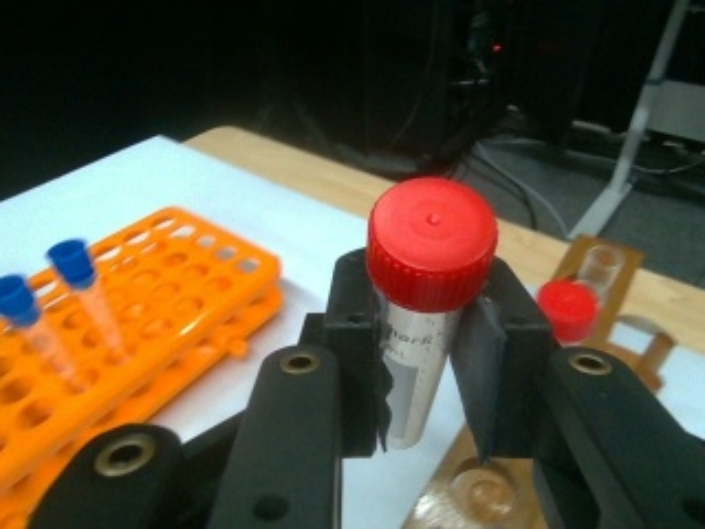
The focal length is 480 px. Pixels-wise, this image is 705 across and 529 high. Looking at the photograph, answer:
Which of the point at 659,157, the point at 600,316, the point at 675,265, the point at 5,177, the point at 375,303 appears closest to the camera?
the point at 375,303

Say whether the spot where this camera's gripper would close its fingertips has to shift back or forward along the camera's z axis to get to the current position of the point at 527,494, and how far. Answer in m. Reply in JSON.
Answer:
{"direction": "forward", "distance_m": 0.045}

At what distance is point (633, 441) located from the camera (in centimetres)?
5.3

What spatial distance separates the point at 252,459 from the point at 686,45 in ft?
6.306

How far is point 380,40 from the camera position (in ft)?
4.696

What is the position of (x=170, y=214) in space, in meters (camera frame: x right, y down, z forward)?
(-0.136, -0.037, 0.364)

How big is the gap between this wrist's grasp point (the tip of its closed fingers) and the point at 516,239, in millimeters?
355

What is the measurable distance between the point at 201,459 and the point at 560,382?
0.161ft

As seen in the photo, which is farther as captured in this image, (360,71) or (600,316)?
(360,71)

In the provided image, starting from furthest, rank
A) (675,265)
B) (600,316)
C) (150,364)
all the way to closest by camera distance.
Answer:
(675,265) → (150,364) → (600,316)

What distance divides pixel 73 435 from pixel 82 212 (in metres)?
0.289

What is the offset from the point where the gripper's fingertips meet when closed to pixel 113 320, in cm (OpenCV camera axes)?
(-13.3, 2.2, 13.2)

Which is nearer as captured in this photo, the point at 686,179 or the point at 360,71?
the point at 360,71

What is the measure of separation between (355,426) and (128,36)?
4.344ft

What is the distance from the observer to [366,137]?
1618 mm

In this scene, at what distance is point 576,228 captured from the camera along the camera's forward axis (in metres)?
1.451

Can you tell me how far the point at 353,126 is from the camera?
5.252 ft

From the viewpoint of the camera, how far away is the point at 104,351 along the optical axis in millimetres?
262

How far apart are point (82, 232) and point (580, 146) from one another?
1.902m

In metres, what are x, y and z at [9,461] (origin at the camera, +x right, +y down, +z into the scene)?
(-0.151, 0.087, 0.215)

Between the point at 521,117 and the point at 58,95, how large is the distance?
1.766m

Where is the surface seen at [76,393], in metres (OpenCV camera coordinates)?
(-0.138, 0.064, 0.242)

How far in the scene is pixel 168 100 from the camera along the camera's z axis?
4.319ft

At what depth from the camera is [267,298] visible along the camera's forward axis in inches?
12.96

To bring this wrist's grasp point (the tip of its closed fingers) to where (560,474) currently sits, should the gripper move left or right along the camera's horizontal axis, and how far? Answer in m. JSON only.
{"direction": "right", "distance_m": 0.017}

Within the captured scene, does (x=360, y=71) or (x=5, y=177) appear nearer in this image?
(x=5, y=177)

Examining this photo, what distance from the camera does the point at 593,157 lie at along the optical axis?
180.4 centimetres
